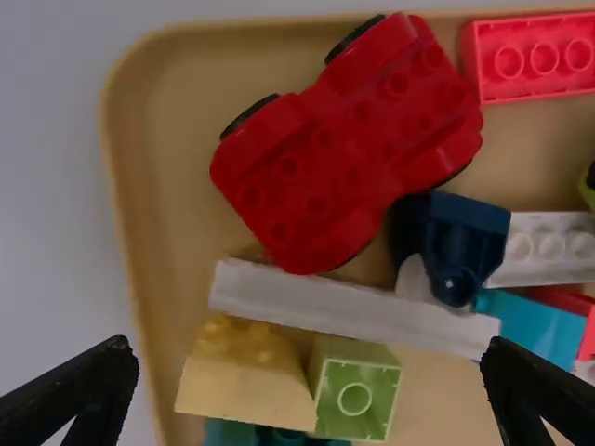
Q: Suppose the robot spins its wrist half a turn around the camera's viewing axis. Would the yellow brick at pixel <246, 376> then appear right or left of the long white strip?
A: Right
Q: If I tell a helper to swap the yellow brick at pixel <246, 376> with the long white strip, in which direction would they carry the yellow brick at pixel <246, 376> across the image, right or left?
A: Right
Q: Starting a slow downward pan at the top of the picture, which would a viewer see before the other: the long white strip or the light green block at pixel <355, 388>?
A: The long white strip
